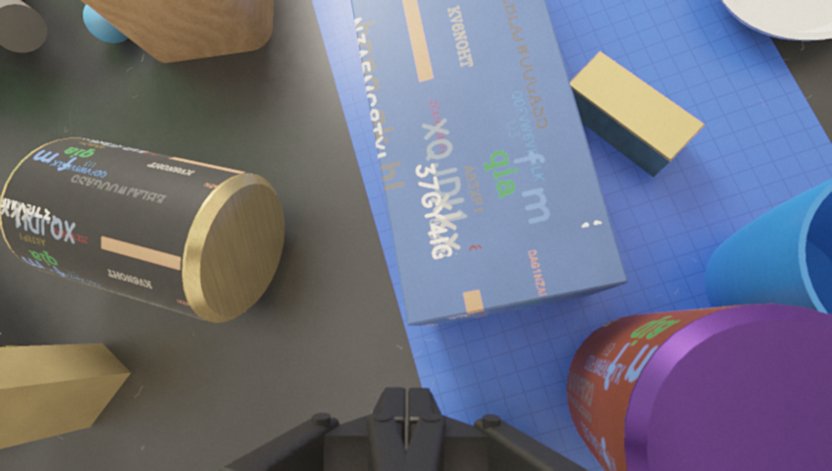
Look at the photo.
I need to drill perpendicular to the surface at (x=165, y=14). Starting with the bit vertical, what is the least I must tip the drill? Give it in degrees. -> 90 degrees
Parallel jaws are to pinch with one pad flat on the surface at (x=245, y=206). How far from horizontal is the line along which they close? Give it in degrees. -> 0 degrees
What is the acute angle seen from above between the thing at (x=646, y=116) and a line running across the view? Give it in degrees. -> 45 degrees
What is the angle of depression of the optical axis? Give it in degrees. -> 75 degrees
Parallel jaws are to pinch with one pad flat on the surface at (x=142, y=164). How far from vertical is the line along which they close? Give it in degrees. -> 45 degrees
